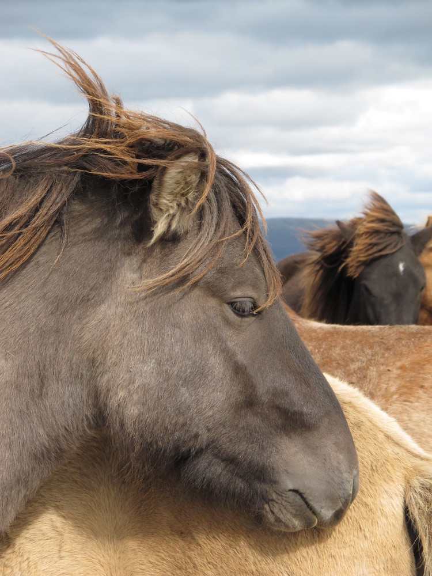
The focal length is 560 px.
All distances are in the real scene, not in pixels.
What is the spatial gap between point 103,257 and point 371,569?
1819 mm

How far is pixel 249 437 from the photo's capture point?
7.90 ft

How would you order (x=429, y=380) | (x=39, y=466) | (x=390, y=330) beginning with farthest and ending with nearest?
(x=390, y=330) → (x=429, y=380) → (x=39, y=466)

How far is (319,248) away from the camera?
8.56m

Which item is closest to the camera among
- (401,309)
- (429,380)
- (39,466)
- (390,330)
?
(39,466)

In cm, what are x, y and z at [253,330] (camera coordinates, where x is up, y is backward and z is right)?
(-19, -250, 16)

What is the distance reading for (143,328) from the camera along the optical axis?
2375 millimetres

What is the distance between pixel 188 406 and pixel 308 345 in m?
2.24

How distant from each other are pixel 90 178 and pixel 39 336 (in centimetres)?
75

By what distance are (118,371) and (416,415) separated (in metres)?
2.26

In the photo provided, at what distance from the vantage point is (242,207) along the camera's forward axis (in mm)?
2660

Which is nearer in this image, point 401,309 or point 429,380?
point 429,380

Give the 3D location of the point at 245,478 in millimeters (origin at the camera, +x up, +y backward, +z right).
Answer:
(-821, -2426, 125)

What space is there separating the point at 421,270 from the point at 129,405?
6.39m

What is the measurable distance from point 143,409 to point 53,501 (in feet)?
2.17

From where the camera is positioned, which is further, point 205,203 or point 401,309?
point 401,309

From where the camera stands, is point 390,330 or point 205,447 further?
point 390,330

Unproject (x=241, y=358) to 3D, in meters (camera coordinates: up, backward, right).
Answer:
(-0.30, -2.43, 0.11)

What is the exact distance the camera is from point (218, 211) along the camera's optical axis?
8.38ft

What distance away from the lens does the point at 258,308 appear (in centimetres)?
250

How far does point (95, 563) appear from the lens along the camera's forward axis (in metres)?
2.52

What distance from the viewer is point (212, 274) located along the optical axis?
247 centimetres

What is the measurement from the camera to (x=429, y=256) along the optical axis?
335 inches
